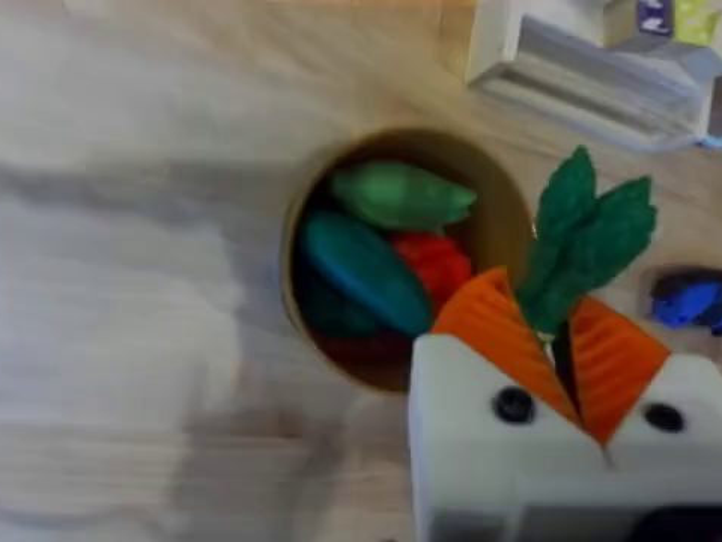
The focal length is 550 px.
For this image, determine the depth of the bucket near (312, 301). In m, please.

0.281 m.

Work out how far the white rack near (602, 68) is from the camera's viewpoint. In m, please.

0.378 m.

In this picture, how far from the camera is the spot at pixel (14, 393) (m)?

0.298 m.

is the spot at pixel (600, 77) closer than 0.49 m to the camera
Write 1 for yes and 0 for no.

1

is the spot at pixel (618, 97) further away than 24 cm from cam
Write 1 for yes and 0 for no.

1

